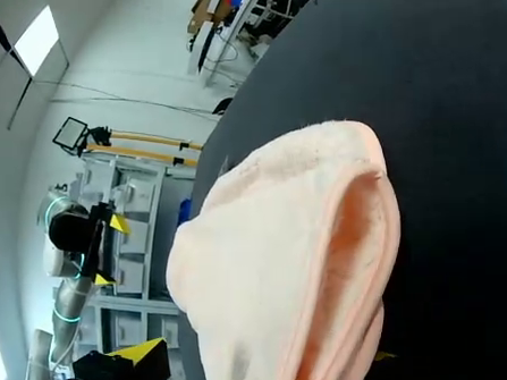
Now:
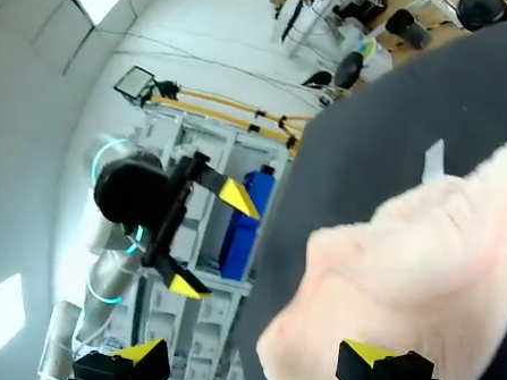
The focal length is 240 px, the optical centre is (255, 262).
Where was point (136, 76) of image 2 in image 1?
[71, 127]
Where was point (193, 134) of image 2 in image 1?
[127, 174]
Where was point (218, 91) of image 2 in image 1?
[145, 129]
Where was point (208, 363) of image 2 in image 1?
out of view
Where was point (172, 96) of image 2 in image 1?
[106, 142]
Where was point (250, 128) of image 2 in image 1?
[174, 161]
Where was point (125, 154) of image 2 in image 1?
[65, 210]
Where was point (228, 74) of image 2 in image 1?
[153, 111]
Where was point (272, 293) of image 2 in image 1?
hidden
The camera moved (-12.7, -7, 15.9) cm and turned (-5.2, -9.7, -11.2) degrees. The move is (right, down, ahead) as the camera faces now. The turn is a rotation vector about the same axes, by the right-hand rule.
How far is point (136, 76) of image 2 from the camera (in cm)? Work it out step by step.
In image 1: (71, 127)
Lens distortion: too large to triangulate
Depth by eye: about 112.5 cm
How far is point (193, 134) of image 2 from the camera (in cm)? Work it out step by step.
In image 1: (127, 174)
Lens distortion: too large to triangulate
Depth by eye: about 165.4 cm
